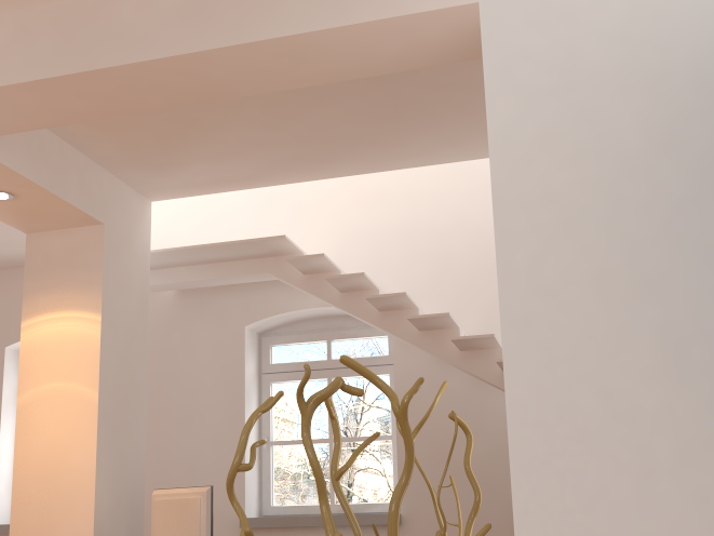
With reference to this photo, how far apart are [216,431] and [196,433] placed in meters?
0.19

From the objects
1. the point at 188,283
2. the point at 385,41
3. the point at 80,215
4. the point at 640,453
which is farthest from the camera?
the point at 188,283

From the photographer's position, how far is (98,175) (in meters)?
6.64

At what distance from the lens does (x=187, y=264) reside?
7745mm

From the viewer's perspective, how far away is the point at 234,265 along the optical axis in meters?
7.70

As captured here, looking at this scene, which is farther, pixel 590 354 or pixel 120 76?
pixel 120 76

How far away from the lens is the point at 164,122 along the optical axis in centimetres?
603

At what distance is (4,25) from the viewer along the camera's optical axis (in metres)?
4.70

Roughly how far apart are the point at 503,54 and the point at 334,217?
23.1ft

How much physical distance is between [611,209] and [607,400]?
0.78ft

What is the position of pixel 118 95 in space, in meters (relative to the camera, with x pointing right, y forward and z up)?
(-1.19, 4.76, 0.86)

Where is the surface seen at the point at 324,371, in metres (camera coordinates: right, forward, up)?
(-0.28, 8.32, -0.90)

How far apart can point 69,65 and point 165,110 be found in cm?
134

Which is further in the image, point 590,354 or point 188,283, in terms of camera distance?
point 188,283

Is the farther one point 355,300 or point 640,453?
point 355,300

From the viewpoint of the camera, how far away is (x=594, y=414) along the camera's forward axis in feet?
3.74

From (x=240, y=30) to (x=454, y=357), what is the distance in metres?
3.44

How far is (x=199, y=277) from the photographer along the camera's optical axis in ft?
25.4

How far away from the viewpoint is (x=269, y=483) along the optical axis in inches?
322

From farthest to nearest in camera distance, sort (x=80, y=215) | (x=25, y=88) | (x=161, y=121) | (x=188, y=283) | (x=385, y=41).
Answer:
(x=188, y=283), (x=80, y=215), (x=161, y=121), (x=25, y=88), (x=385, y=41)

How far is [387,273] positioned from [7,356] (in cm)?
371

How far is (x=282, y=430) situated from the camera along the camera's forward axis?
10.1m

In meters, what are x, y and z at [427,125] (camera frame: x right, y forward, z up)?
(0.45, 6.22, 0.91)
